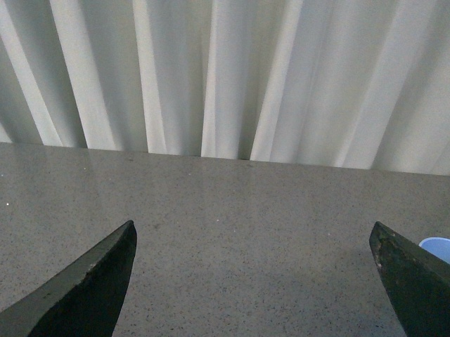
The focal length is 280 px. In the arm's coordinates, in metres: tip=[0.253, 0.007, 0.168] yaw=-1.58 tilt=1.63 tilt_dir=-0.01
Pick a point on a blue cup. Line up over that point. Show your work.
Blue cup: at (437, 247)
Where the gripper would land: below the picture
Offset right in the picture ~ 0.246 m
Offset up in the picture ~ 0.170 m
Picture right, in the arm's axes = (cos(yaw), sin(yaw)) = (cos(-1.58), sin(-1.58)) = (-0.009, -1.000)
Picture up, in the arm's axes = (-sin(yaw), cos(yaw)) = (1.000, -0.009)
Move = offset right * picture right + offset up * picture up = 0.246 * (-0.009, -1.000) + 0.170 * (1.000, -0.009) = (0.168, -0.248) m
Goal = tip + move = (0.253, 0.007) + (0.168, -0.248) = (0.421, -0.241) m
Distance to move = sqrt(0.168**2 + (-0.248)**2) = 0.300 m
Lined up already (within 0.02 m)? 0.300 >= 0.02, so no
